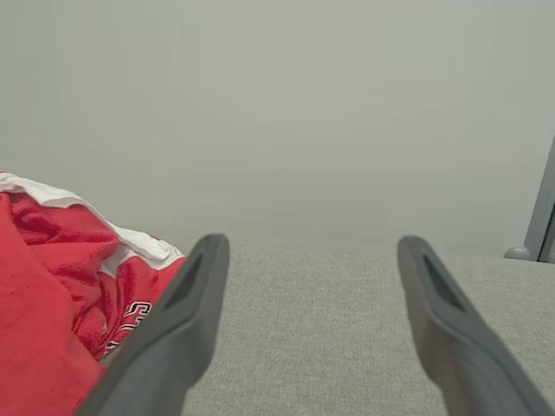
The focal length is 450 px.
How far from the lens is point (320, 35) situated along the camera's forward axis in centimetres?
64.2

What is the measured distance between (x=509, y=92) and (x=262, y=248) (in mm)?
437

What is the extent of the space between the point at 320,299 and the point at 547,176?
0.49m

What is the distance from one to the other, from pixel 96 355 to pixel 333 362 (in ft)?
0.49

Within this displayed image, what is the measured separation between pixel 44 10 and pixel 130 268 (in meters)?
0.57

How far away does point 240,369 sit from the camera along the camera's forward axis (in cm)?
28.3

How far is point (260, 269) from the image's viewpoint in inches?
15.66

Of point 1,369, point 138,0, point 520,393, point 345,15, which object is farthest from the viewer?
point 138,0

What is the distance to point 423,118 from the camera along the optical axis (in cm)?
65.3

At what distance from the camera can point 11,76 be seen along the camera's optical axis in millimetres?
781

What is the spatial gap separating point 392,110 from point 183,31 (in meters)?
0.33

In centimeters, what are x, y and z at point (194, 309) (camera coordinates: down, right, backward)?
(1.9, -1.5, -8.4)

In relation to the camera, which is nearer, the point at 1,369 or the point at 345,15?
the point at 1,369

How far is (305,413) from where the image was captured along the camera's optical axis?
0.820ft

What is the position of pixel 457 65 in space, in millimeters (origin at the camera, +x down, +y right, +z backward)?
(-201, 254, -613)

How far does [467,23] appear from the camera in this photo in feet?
1.93

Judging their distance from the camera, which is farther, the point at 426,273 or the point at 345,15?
the point at 345,15

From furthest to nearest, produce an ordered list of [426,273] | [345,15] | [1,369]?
[345,15] → [1,369] → [426,273]

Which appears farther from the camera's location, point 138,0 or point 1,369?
point 138,0

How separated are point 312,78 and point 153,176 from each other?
1.061 ft

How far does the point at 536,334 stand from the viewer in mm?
303

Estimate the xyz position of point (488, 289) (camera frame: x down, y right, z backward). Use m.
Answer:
(0.071, 0.179, -0.363)

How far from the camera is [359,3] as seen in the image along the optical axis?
0.61 metres
